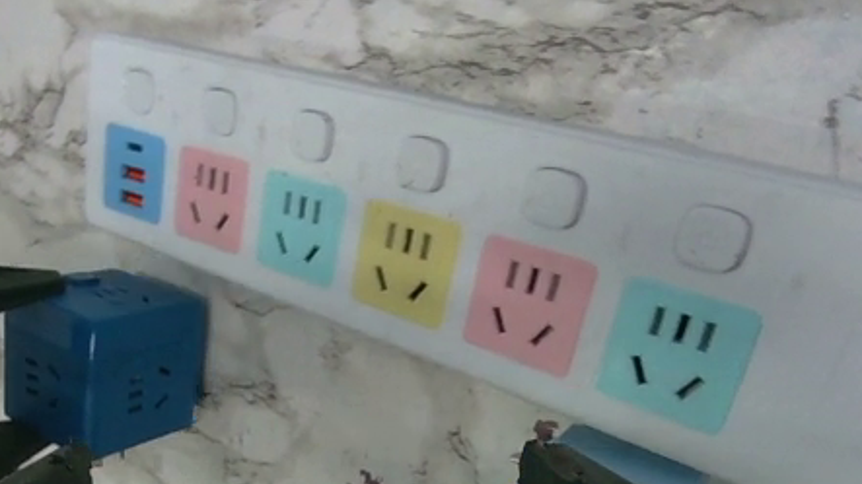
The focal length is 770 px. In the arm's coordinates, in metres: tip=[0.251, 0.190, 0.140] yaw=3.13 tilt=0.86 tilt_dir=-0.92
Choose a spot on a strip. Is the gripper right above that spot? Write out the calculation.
Strip: pixel (493, 267)
Going straight down, the gripper lands at: (513, 362)
Offset right in the image ~ -0.006 m
Offset up in the image ~ 0.028 m
Image right, in the arm's axes = (cos(yaw), sin(yaw)) = (cos(3.13), sin(3.13)) = (-1.000, 0.012)
Image up, in the arm's axes = (-sin(yaw), cos(yaw)) = (-0.012, -1.000)
Move = offset right * image right + offset up * image up = -0.006 * (-1.000, 0.012) + 0.028 * (-0.012, -1.000) = (0.006, -0.028) m
Goal = tip + move = (0.251, 0.190) + (0.006, -0.028) = (0.257, 0.162) m
Distance to move = sqrt(0.006**2 + (-0.028)**2) = 0.029 m
Lined up (within 0.02 m)? 0.029 >= 0.02, so no
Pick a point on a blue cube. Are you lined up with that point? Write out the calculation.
Blue cube: pixel (104, 360)
Going straight down, the gripper lands at: (513, 362)
Offset right in the image ~ -0.153 m
Offset up in the image ~ -0.012 m
Image right, in the arm's axes = (cos(yaw), sin(yaw)) = (cos(3.13), sin(3.13)) = (-1.000, 0.012)
Image up, in the arm's axes = (-sin(yaw), cos(yaw)) = (-0.012, -1.000)
Move = offset right * image right + offset up * image up = -0.153 * (-1.000, 0.012) + (-0.012) * (-0.012, -1.000) = (0.153, 0.010) m
Goal = tip + move = (0.251, 0.190) + (0.153, 0.010) = (0.404, 0.200) m
Distance to move = sqrt(0.153**2 + 0.010**2) = 0.153 m
Lined up (within 0.02 m)? 0.153 >= 0.02, so no
